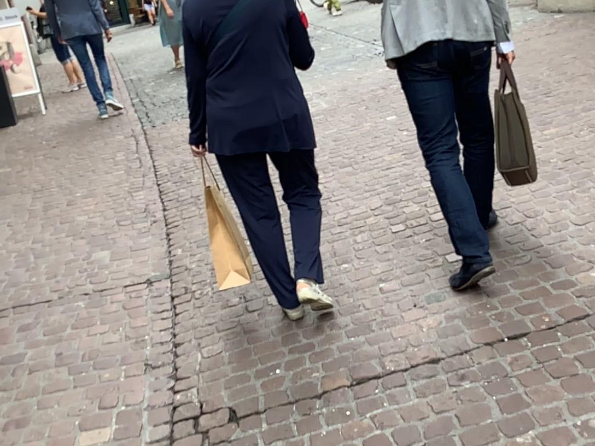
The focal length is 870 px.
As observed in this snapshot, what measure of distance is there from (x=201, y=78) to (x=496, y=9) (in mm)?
1161

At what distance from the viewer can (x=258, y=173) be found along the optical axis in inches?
133

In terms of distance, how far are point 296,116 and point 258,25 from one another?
1.18ft

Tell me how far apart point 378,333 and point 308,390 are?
403 millimetres

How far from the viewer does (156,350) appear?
11.8ft

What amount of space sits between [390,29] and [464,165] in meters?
0.59

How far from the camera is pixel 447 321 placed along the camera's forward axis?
10.4 feet

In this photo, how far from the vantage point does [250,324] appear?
3.60 metres

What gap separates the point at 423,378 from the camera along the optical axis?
285 centimetres

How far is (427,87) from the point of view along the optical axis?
332 cm

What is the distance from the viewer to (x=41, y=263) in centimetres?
493

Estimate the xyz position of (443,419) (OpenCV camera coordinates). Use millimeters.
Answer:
(436, 586, 2599)

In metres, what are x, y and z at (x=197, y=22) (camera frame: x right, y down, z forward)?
(-0.37, -0.74, 3.17)

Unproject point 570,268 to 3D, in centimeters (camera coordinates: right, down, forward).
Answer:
(104, 17, 330)

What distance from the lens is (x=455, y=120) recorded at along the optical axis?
3333 mm

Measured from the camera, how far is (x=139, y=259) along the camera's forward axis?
4717mm
